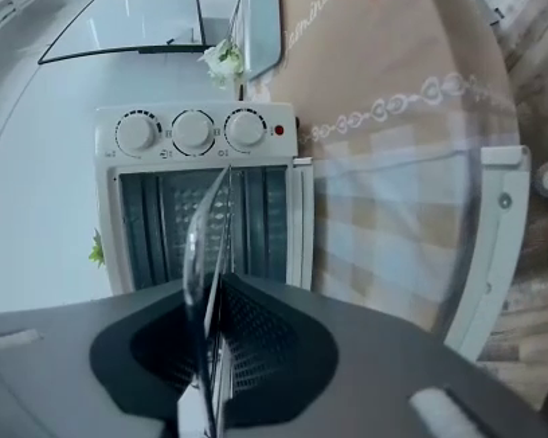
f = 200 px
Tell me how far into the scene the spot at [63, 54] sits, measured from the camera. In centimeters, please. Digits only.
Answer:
42.6
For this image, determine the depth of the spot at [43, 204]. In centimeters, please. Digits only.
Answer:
54.2
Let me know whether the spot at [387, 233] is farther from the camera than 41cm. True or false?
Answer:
False
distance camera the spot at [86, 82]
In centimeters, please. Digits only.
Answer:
72.9
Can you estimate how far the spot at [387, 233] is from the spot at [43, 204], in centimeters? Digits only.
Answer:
114.7
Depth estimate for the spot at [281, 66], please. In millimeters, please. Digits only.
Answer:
283
